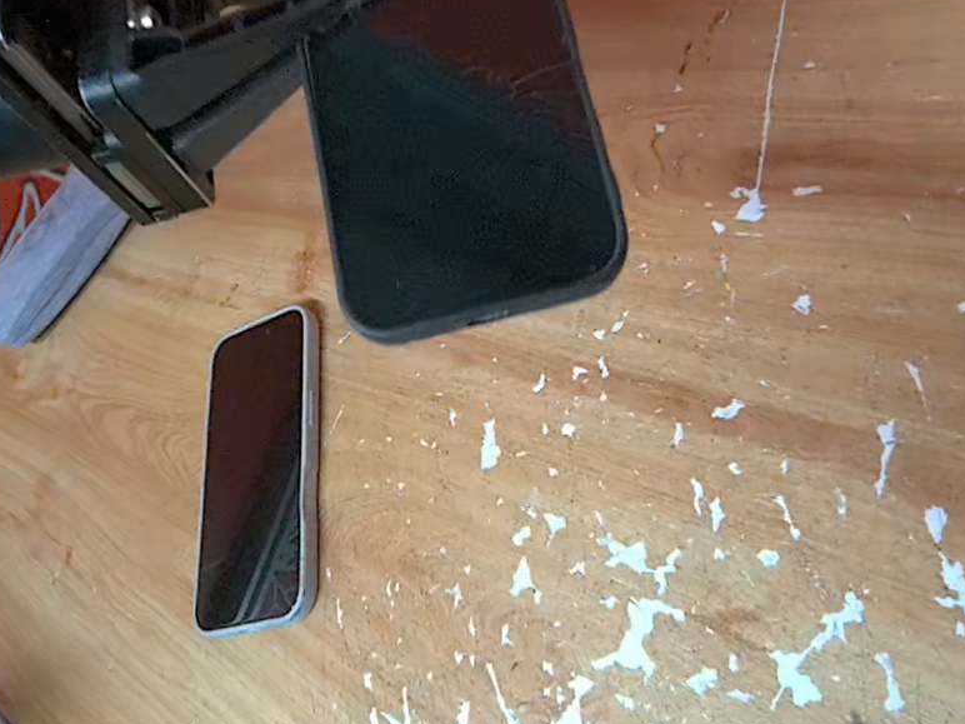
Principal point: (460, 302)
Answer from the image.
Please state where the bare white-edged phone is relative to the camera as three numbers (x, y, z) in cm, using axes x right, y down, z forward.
-8.9, 11.3, 40.6
